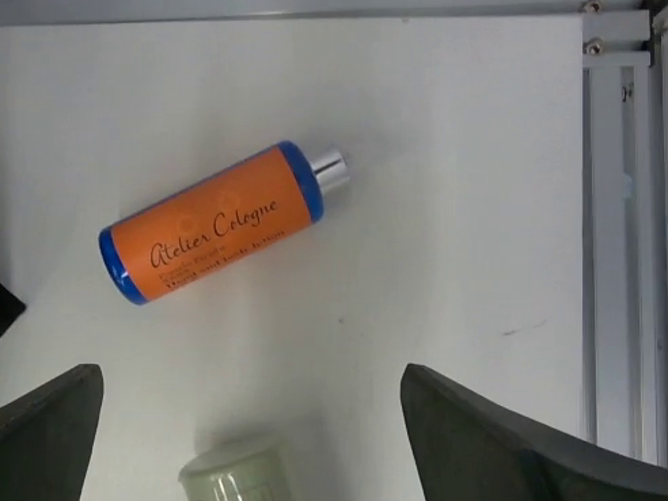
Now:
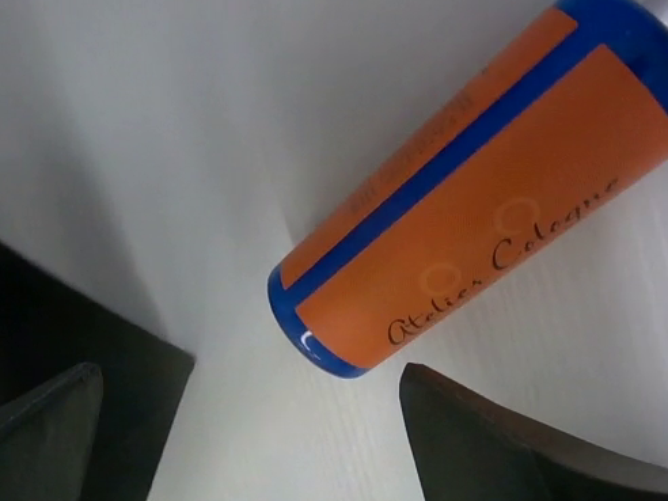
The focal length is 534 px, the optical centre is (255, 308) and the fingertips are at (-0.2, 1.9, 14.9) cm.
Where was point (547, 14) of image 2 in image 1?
[272, 146]
